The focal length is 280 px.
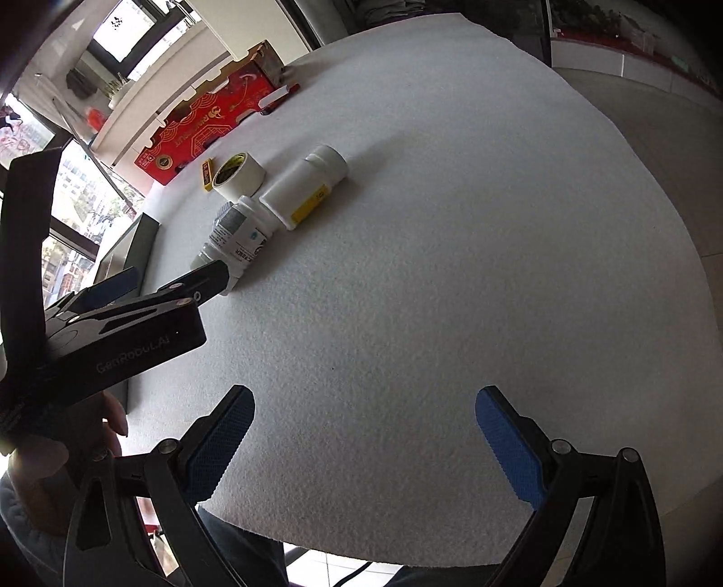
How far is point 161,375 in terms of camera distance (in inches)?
8.20

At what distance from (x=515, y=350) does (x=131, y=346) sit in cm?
16.6

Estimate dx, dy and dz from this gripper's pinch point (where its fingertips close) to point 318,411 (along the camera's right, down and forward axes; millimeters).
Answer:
(-26, 19, 14)

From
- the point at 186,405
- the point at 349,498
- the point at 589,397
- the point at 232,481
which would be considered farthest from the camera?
the point at 186,405

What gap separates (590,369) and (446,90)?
0.27 meters

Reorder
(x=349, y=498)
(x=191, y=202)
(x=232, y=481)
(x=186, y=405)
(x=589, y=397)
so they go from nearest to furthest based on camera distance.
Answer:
1. (x=589, y=397)
2. (x=349, y=498)
3. (x=232, y=481)
4. (x=186, y=405)
5. (x=191, y=202)

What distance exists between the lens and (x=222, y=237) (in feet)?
0.56

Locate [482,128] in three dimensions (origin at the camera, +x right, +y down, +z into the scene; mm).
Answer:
(92, -141, 170)

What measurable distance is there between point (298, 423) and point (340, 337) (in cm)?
5.5

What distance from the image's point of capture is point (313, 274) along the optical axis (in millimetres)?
176

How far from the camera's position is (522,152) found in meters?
0.15

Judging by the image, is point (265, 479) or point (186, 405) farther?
point (186, 405)

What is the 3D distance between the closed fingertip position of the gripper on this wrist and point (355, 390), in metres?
0.01

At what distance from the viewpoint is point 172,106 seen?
819 millimetres

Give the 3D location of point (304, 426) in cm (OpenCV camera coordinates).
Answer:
(-3.4, 6.5, 14.3)

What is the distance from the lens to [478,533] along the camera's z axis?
9.1cm

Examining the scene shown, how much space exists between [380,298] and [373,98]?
0.23 metres

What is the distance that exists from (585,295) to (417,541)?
0.491ft

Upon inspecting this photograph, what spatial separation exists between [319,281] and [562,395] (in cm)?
15.1

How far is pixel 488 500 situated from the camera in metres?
0.10

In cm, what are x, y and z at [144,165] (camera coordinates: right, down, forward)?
(-40.5, -26.4, 34.2)

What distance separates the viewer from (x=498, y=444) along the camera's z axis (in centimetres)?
8.5

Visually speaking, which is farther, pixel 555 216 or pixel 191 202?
pixel 191 202

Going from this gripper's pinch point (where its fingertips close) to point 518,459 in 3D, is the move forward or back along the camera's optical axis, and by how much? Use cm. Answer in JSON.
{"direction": "back", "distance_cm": 6.0}

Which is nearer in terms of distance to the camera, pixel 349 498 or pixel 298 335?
pixel 349 498

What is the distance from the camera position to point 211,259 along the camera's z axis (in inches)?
6.73

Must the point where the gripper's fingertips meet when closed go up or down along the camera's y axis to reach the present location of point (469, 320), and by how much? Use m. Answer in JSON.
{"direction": "up", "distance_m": 0.031}
